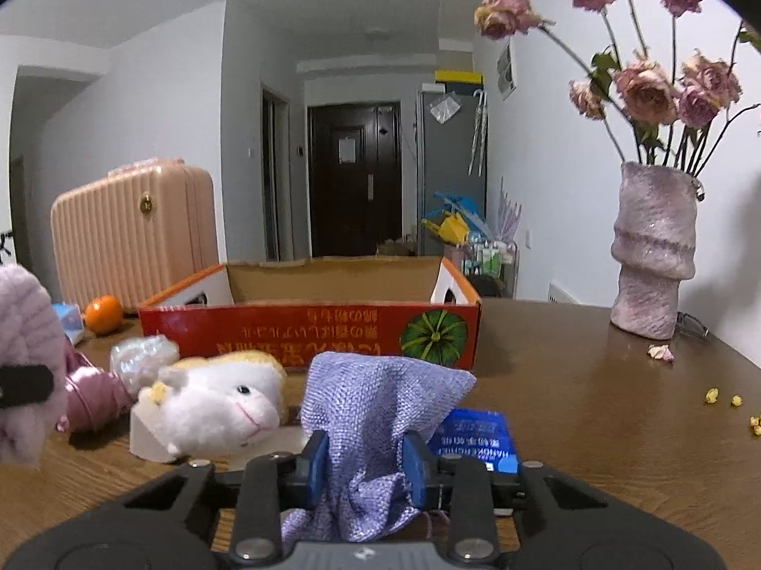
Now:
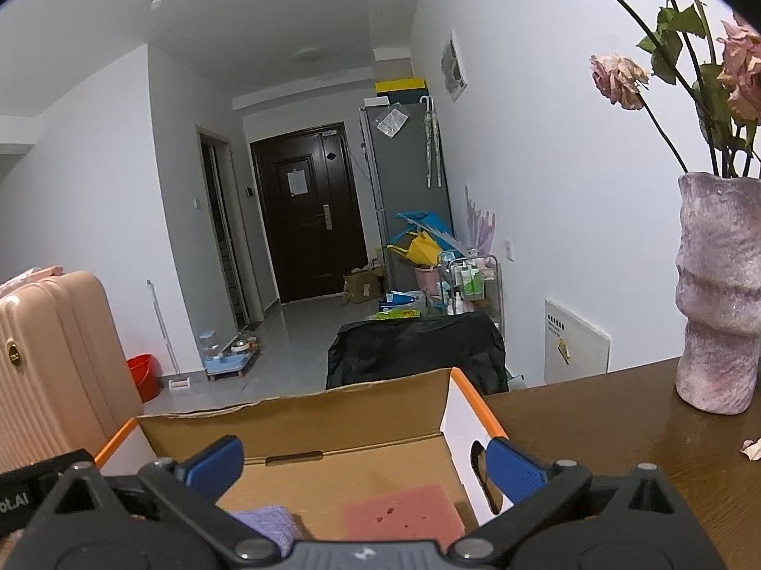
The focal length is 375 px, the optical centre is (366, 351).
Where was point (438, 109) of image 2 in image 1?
[489, 104]
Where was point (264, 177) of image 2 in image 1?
[316, 140]
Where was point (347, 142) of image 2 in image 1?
[401, 120]
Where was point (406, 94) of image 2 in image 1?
[461, 86]
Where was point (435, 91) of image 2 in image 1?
[489, 88]
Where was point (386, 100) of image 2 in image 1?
[442, 88]
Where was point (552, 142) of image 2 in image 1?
[574, 148]
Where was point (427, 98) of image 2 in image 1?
[480, 92]
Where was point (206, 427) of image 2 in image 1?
[276, 276]
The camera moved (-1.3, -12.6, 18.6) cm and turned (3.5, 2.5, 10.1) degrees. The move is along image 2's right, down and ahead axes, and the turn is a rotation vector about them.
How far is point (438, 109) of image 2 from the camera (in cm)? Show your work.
Match in image 1: (489, 104)
Lens distortion: too large to triangulate
Estimated depth ≈ 217.8 cm
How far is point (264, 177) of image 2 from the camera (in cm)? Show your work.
Match in image 1: (316, 140)
Lens distortion: too large to triangulate
Estimated depth ≈ 404.1 cm
